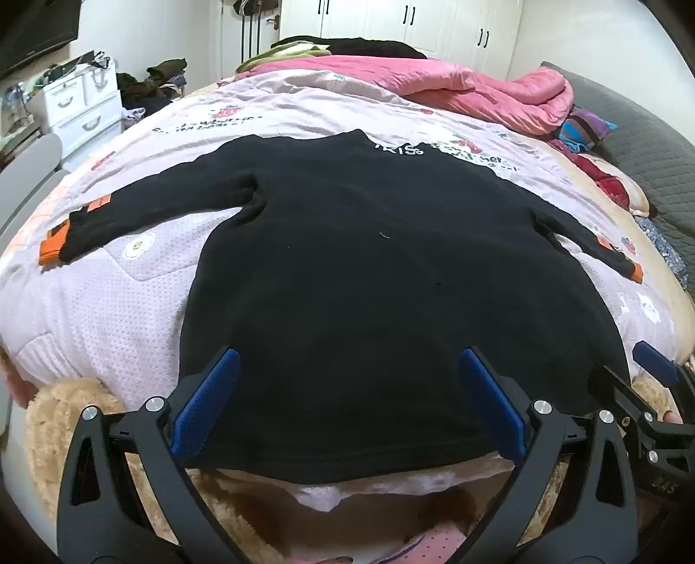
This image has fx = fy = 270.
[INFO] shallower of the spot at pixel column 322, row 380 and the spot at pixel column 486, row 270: The spot at pixel column 322, row 380.
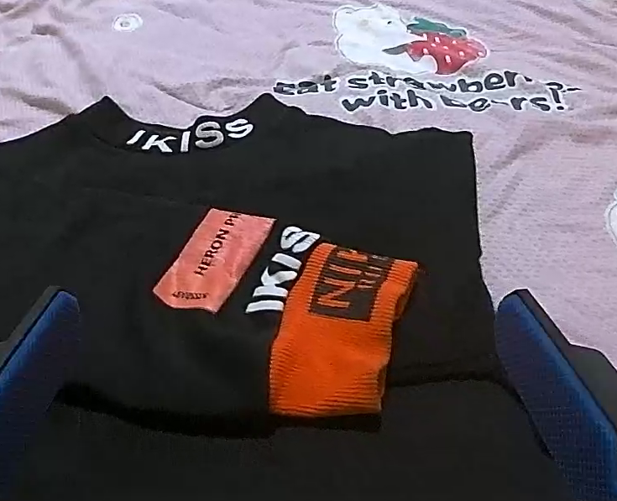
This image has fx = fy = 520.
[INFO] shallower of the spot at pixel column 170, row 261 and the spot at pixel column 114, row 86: The spot at pixel column 170, row 261.
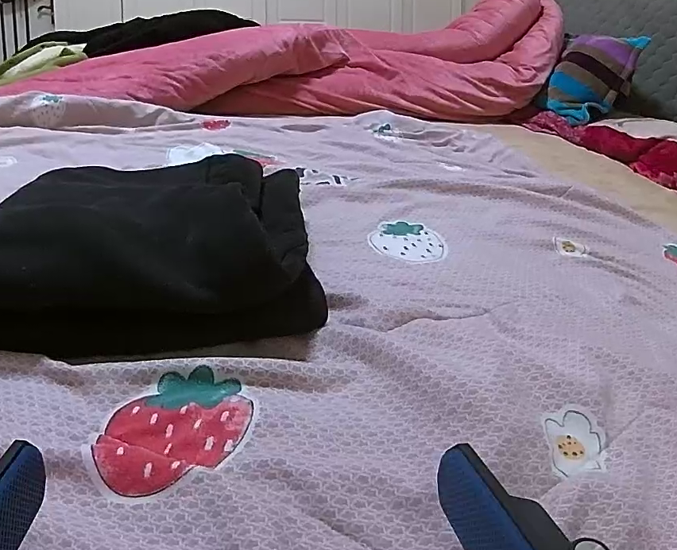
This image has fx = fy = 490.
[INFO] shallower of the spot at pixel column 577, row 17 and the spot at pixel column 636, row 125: The spot at pixel column 636, row 125.
